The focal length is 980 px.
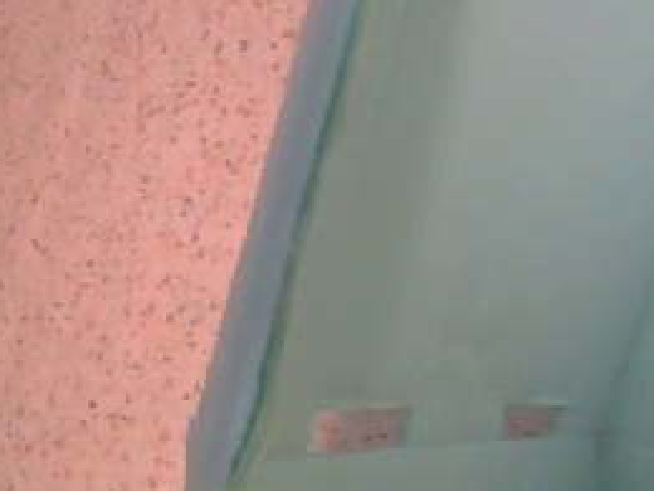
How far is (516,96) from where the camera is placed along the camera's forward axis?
13.3 cm

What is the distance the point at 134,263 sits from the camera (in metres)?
0.293

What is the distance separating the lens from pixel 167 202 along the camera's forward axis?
0.286 meters

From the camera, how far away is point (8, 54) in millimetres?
386

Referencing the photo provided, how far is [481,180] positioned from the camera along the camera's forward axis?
0.436 feet

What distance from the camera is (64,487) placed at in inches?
11.86

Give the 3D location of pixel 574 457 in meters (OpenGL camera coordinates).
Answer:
(0.040, -0.034, -0.169)

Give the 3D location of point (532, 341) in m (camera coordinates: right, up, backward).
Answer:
(0.030, -0.014, -0.151)

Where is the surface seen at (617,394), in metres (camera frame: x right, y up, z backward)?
(0.048, -0.025, -0.174)

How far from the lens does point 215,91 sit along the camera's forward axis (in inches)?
10.92

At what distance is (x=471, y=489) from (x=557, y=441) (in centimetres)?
2.3

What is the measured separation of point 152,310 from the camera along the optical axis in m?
0.282

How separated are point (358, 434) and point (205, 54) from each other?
180 millimetres

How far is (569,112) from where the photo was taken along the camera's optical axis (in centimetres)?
14.2

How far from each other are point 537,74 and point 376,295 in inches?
1.50
